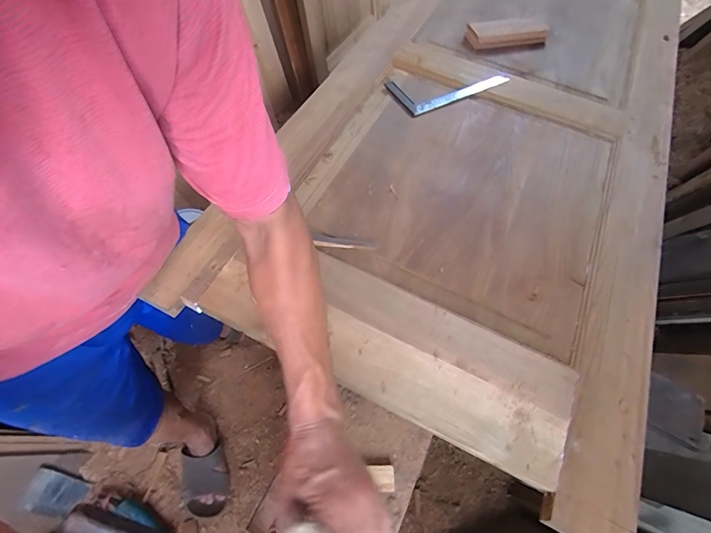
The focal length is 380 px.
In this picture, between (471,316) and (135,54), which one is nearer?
(135,54)

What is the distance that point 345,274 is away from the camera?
2.146 ft

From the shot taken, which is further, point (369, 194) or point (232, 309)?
point (369, 194)

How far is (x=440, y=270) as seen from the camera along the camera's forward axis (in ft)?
2.230

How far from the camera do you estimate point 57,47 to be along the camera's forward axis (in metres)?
0.192

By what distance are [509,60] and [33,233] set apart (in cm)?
114.9

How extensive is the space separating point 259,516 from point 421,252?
475 mm

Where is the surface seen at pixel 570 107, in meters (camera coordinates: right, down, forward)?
(0.528, -0.391, 0.935)

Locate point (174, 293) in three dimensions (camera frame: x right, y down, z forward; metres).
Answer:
(-0.295, 0.043, 0.620)

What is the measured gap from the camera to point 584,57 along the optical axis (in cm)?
101.7

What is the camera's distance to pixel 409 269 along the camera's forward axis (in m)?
0.672

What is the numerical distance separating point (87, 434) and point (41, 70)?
0.633 meters

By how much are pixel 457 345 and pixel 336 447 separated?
1.019 ft

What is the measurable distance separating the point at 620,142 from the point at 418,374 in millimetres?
746

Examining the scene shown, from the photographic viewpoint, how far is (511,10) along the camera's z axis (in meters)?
1.076

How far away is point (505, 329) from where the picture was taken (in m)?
0.642

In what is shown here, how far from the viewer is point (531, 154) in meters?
0.864

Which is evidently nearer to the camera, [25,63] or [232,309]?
[25,63]

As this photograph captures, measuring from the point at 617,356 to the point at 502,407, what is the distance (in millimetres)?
219

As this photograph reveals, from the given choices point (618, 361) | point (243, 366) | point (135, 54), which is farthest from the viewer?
point (243, 366)

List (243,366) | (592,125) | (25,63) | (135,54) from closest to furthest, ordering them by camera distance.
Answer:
1. (25,63)
2. (135,54)
3. (592,125)
4. (243,366)

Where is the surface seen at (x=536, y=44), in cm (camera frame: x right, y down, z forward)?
(49.9, -61.1, 104.9)

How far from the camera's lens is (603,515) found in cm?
49.7
